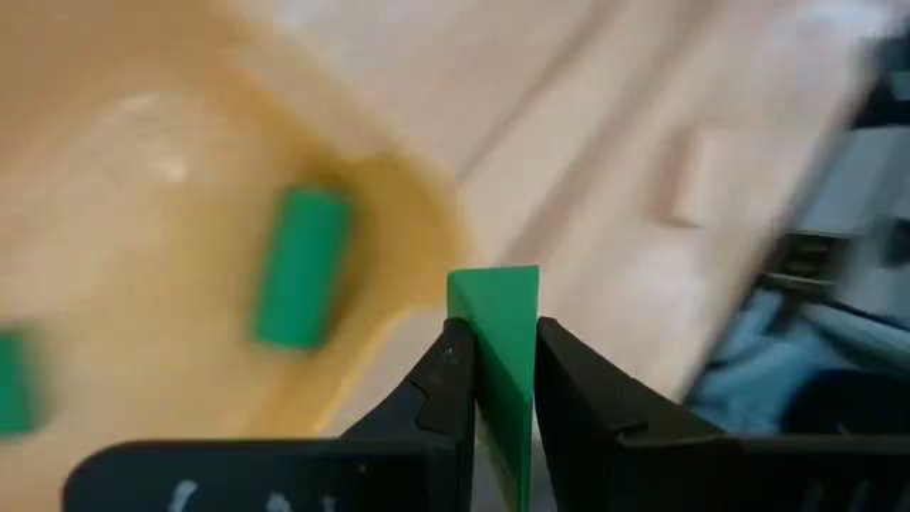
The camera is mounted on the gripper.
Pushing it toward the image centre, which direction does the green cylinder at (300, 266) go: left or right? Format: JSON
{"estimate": "right"}
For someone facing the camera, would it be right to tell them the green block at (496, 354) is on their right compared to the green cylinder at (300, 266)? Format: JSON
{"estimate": "no"}
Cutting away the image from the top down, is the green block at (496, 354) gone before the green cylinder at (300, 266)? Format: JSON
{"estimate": "no"}
